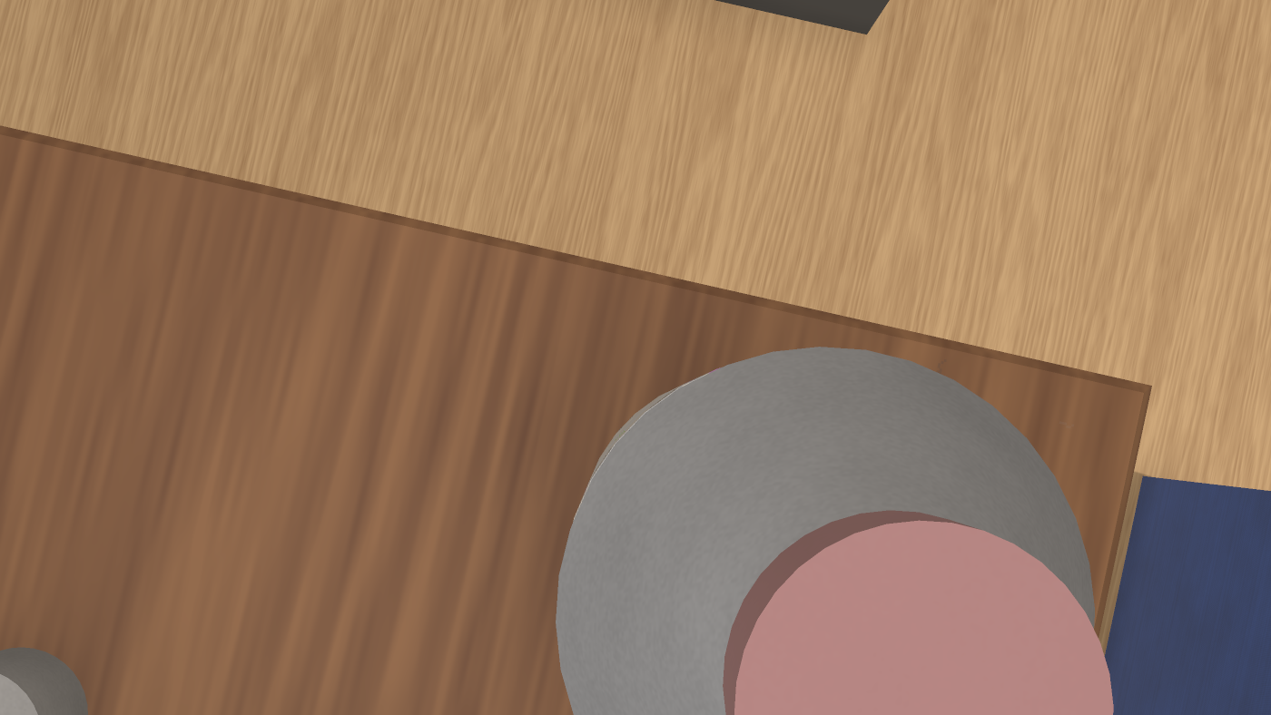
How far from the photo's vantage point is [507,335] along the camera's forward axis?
1.007 feet

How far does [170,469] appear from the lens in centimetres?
30.5

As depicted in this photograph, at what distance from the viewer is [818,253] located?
1.088m

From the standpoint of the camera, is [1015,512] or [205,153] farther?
[205,153]

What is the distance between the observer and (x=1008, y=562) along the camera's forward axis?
0.396 feet

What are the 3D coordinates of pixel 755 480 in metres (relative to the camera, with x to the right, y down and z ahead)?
(0.012, 0.012, 0.154)

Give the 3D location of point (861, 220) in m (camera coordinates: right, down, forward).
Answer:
(0.161, -0.098, 1.089)

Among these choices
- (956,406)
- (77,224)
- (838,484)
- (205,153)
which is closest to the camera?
(838,484)

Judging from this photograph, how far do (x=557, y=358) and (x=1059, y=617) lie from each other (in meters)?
0.194

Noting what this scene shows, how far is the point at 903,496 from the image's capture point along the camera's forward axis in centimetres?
14.6

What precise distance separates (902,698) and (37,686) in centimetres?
21.5

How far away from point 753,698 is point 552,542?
18.7 cm

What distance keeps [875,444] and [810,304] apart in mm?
937

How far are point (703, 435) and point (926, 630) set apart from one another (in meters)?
0.050

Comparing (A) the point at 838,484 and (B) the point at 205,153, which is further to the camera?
(B) the point at 205,153

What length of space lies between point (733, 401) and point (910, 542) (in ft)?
0.167

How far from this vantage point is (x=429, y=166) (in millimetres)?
1087

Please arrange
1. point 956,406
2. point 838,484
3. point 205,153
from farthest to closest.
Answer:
point 205,153
point 956,406
point 838,484

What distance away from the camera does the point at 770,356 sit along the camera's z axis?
17.7cm

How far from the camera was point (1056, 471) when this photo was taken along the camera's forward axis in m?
0.307

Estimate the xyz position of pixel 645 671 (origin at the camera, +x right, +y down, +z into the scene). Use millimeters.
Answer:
(1, 32, 157)

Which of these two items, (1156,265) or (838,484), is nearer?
(838,484)

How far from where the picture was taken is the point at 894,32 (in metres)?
1.094
